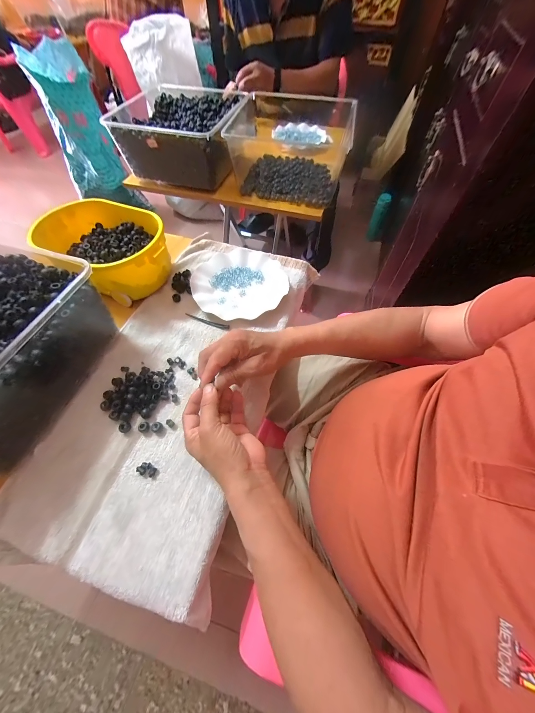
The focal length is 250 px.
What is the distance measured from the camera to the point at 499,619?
0.491ft

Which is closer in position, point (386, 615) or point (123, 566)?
point (386, 615)

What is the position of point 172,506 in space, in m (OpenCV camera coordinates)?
(-0.122, 0.193, 0.321)

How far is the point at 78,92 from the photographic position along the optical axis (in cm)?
97.8

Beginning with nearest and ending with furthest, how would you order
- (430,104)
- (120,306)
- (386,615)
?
1. (386,615)
2. (120,306)
3. (430,104)

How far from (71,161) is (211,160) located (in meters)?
1.039

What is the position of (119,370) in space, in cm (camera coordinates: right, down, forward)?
(-24.5, 2.3, 41.3)

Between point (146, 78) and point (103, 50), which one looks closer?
point (146, 78)

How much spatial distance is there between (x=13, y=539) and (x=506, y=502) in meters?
0.505

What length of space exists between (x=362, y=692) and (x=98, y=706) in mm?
798

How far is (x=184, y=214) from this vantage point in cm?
147.9

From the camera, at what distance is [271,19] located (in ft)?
3.327

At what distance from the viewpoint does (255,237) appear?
4.350 feet

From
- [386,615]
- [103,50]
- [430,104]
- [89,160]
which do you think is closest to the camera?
[386,615]

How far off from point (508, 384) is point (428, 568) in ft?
0.524

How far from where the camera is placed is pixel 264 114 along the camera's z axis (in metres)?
0.978

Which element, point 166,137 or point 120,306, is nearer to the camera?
point 120,306

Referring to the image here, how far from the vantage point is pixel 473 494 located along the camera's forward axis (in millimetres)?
195

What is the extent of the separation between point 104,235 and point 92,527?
512mm

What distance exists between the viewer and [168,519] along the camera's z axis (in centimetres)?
31.4

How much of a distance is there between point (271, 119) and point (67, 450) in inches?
49.55

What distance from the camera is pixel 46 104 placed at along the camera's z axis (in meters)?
0.988

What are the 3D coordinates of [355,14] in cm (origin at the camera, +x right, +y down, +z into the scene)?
(40.3, -155.6, 113.6)
